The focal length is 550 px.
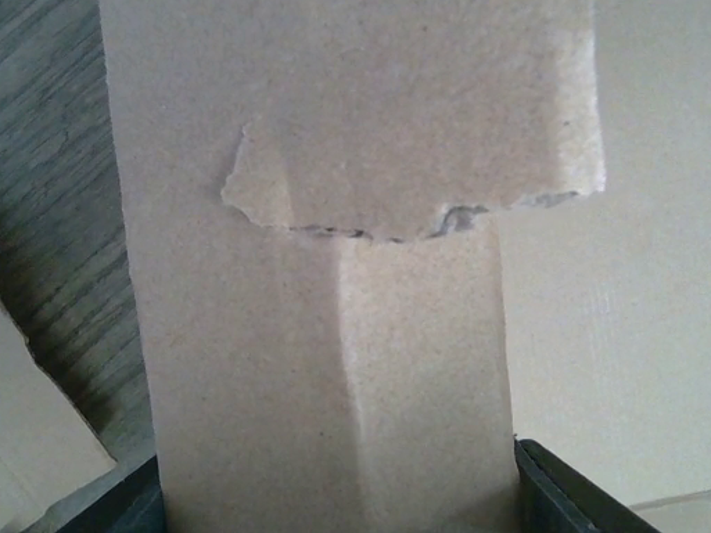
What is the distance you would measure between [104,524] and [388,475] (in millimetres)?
36

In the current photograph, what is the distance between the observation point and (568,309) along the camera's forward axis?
10.46 inches

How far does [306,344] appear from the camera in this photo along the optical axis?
72 millimetres

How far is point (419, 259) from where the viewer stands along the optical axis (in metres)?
0.073

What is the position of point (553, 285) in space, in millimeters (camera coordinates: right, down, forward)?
(96, 9, 264)

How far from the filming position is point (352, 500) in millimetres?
74

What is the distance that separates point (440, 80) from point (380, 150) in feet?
0.037

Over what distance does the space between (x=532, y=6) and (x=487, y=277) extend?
0.035 metres

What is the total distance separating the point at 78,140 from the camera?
0.244 m

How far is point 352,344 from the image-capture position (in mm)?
72

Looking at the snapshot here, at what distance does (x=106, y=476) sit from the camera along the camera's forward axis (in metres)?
0.243

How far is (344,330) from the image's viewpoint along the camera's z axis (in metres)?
0.072

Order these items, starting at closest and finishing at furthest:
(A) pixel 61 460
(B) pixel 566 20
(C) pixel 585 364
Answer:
(B) pixel 566 20 → (A) pixel 61 460 → (C) pixel 585 364

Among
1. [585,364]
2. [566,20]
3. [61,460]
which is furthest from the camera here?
[585,364]

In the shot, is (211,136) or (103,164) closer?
(211,136)

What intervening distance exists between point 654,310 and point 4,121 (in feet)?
1.053

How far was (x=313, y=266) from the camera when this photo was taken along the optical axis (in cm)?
7.1

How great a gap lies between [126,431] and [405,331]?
0.215 m

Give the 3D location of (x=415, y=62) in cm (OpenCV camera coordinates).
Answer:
(0.7, -2.5, 6.8)

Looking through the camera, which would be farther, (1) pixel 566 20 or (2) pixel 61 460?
(2) pixel 61 460

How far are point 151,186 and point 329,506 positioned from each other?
50 mm

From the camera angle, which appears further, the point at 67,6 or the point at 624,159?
the point at 624,159

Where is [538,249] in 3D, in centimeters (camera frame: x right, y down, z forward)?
(8.9, -0.8, 26.4)
